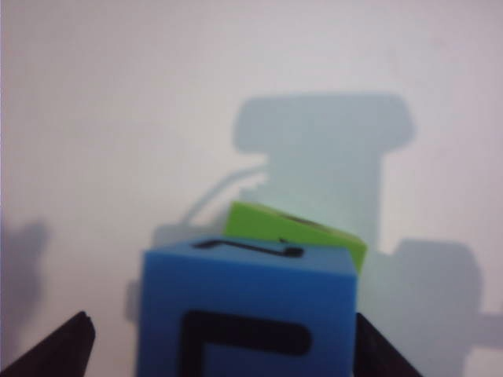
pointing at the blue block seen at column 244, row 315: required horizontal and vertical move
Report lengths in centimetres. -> Right: 0.7 cm; up: 1.4 cm.
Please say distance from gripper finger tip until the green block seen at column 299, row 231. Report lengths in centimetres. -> 4.9 cm.
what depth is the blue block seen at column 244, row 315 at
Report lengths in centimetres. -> 8.2 cm.
